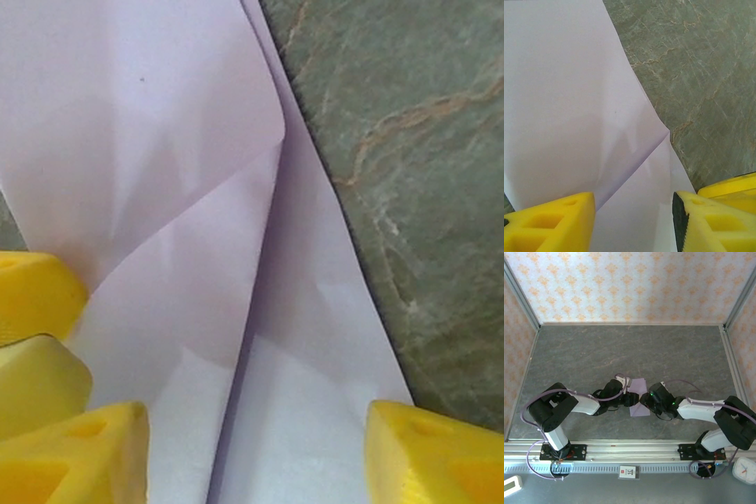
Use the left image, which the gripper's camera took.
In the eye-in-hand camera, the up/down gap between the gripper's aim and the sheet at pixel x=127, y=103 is 43 mm up.
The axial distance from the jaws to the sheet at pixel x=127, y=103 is 52 mm.
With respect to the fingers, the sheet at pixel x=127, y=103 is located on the left.
